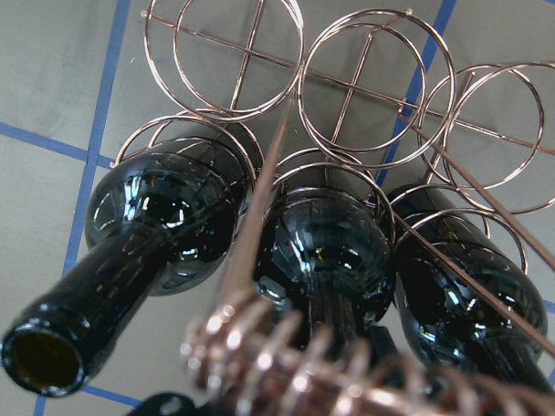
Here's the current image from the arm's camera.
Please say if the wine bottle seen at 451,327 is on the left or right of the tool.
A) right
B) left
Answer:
A
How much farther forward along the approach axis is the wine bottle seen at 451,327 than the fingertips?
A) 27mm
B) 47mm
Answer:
B
